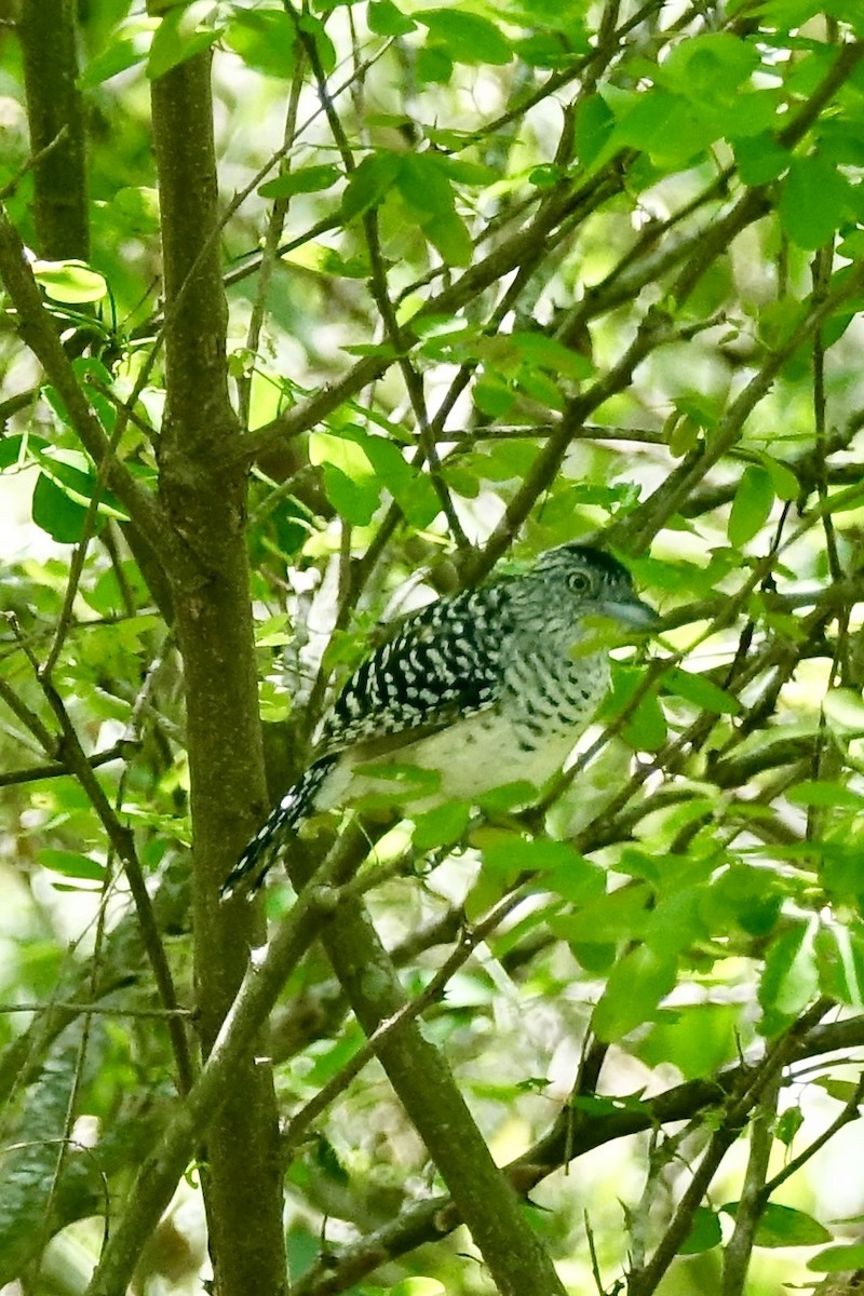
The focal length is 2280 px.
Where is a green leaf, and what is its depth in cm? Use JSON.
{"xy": [784, 1226], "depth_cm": 59.0}
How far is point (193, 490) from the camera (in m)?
0.56
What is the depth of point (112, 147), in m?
0.89
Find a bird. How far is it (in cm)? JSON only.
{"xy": [467, 693], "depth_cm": 68.9}
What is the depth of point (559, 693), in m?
0.68
